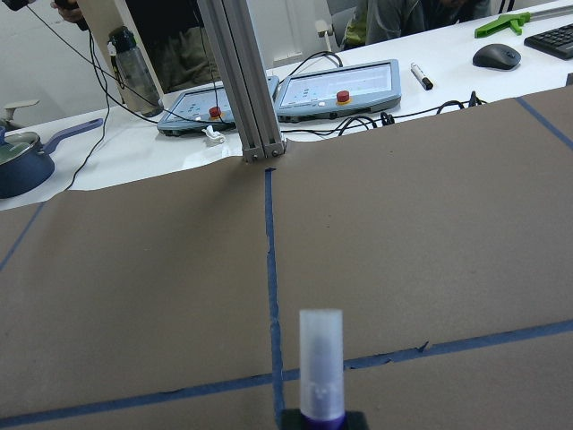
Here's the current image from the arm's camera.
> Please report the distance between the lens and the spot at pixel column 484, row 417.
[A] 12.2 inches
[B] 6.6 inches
[A] 12.2 inches
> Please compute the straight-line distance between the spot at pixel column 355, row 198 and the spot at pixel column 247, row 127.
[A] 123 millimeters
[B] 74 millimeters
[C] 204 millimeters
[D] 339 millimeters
[C] 204 millimeters
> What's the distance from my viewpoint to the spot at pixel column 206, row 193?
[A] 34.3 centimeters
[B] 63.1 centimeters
[B] 63.1 centimeters
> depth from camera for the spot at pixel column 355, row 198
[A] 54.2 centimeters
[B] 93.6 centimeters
[A] 54.2 centimeters
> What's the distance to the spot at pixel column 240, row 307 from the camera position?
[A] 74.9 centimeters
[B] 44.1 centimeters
[B] 44.1 centimeters
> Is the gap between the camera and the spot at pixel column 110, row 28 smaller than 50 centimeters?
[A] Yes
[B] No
[B] No
